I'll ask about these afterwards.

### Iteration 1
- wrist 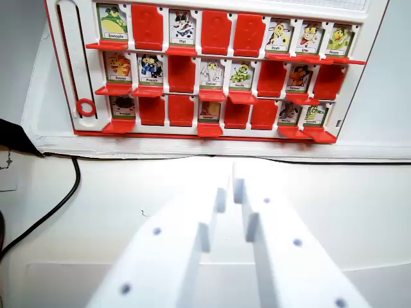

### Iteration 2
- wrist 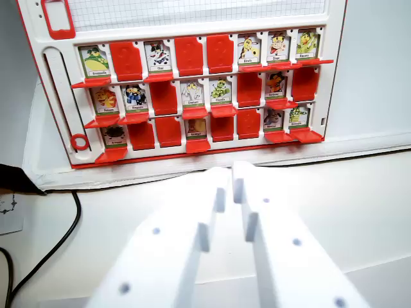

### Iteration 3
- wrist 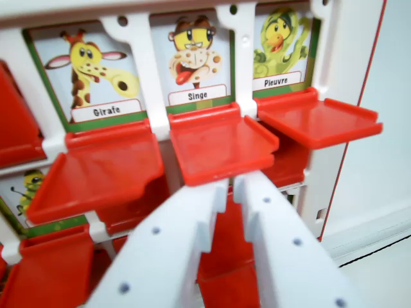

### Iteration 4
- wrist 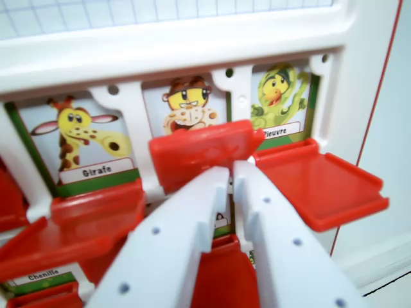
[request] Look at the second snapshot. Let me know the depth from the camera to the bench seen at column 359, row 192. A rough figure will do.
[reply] about 10 in
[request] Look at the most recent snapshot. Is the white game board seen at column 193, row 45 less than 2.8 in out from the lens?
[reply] yes
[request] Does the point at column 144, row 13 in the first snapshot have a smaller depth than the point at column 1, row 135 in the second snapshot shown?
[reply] yes
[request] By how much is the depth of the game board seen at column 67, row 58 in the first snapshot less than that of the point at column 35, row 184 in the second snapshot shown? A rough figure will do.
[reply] 2 in
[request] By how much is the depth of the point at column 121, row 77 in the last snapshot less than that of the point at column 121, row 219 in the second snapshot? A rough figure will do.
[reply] 8 in
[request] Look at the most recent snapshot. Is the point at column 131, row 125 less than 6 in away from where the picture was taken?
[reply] yes
